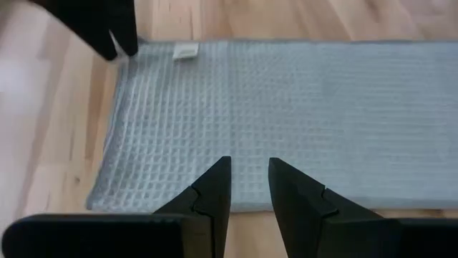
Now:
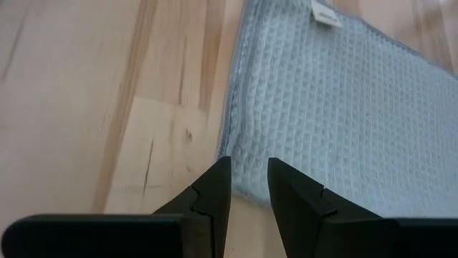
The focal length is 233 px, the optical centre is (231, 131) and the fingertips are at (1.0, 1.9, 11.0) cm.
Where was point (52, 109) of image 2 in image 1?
out of view
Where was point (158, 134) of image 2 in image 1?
[54, 186]
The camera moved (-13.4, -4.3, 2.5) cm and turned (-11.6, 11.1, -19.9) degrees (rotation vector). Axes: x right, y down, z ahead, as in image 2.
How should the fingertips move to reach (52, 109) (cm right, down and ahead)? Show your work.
In image 1: out of view, so can't triangulate
Depth by eye: about 10.4 cm
Right of the camera = (x - centre x) * depth / focal length = (52 - 231) * 10.4 / 233 = -8.0 cm
Down from the camera = (y - centre y) * depth / focal length = (109 - 131) * 10.4 / 233 = -1.0 cm
Offset = (right, down, depth) - fingertips = (-8.0, -1.0, 10.4) - (1.0, 1.9, 11.0) = (-9.0, -2.9, -0.6) cm
Between the fingers? no
